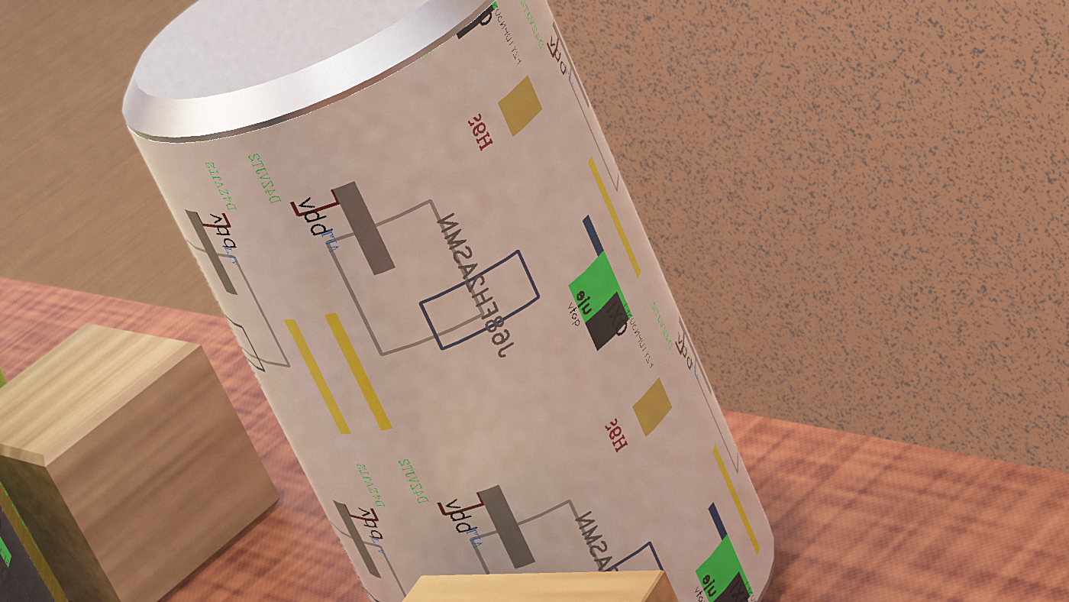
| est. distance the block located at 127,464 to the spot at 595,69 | 52.5 cm |
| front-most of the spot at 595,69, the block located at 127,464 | the block located at 127,464 |
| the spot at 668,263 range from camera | 106.5 cm |
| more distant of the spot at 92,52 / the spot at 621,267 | the spot at 92,52 |
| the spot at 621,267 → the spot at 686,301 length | 65.5 cm |
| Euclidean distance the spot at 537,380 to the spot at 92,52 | 312.0 cm |
